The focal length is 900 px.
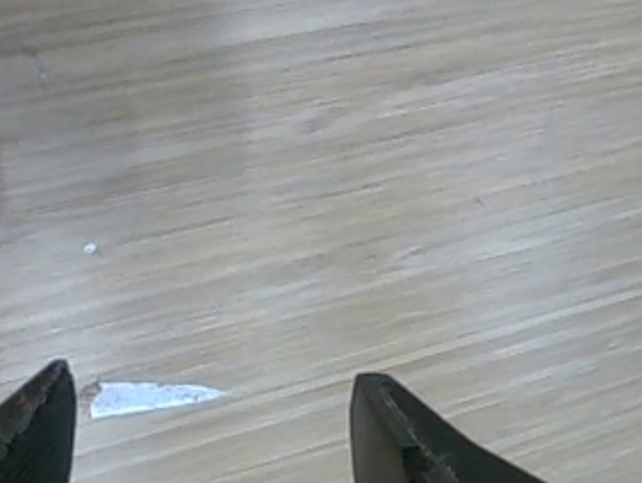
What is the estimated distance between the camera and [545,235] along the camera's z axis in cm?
24.2

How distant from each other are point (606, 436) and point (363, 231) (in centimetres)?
17.5

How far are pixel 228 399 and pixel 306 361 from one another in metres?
0.023

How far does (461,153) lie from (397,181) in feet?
0.054

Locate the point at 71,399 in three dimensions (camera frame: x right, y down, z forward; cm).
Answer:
(-4.0, 2.5, 14.0)

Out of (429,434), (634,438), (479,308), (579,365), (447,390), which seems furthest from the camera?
(634,438)

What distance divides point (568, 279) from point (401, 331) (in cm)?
5.2

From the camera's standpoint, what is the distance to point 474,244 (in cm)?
23.2

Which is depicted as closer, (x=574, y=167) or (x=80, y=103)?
(x=80, y=103)

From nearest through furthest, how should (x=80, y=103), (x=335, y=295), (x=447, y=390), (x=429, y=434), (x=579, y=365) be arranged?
(x=429, y=434), (x=80, y=103), (x=335, y=295), (x=447, y=390), (x=579, y=365)

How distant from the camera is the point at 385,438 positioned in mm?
115

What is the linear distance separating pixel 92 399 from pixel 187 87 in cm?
8.5

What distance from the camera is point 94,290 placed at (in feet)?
0.618

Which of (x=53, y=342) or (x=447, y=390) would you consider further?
(x=447, y=390)

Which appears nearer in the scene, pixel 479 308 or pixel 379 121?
pixel 379 121

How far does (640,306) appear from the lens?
28.7 centimetres

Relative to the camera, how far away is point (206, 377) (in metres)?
0.222

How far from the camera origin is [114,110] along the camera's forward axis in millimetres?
163

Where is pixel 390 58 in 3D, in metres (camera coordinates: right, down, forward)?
(0.014, -0.037, 0.182)

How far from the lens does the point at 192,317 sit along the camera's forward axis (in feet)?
0.677

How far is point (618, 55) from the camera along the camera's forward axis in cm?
20.9

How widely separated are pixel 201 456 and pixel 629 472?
203 millimetres

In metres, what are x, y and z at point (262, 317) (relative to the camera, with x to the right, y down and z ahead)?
(-0.014, 0.019, 0.217)
